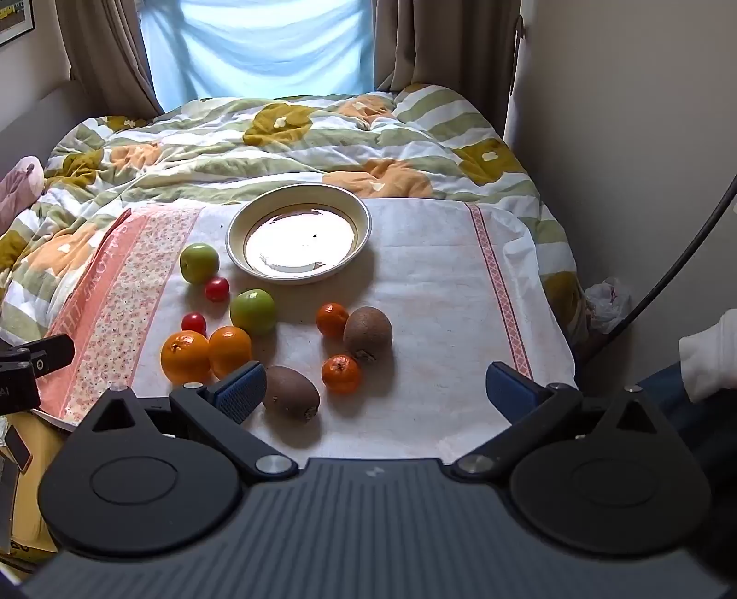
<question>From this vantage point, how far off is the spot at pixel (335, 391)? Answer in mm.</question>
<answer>325 mm</answer>
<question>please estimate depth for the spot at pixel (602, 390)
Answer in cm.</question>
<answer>79.4 cm</answer>
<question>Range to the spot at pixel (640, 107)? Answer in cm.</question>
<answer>56.9 cm</answer>
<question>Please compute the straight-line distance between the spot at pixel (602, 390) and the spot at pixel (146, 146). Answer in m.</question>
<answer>1.737 m</answer>
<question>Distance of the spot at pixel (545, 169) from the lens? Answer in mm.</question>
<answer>1105 mm</answer>
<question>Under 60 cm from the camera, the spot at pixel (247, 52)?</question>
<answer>No</answer>
